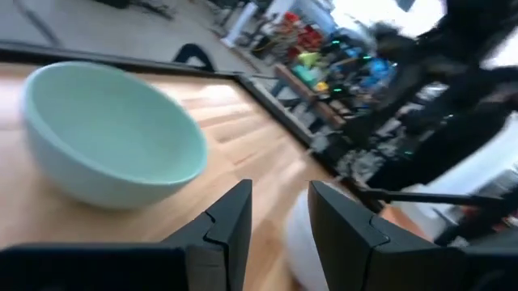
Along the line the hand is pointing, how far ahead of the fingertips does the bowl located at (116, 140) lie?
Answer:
7in
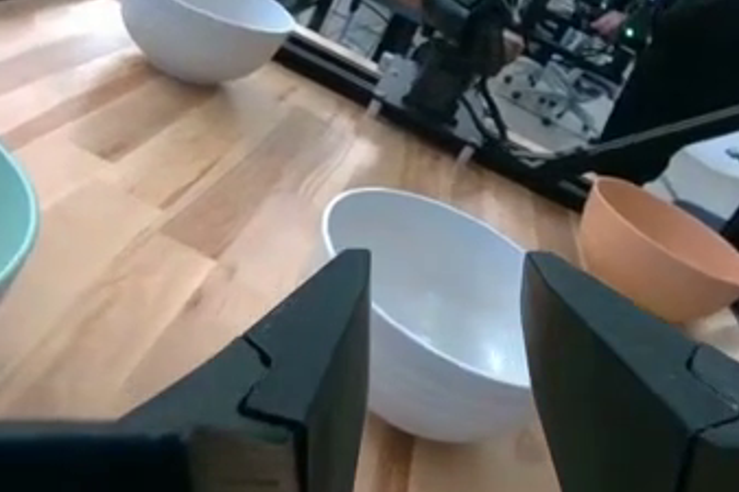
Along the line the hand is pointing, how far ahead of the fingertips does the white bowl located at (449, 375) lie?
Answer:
6in
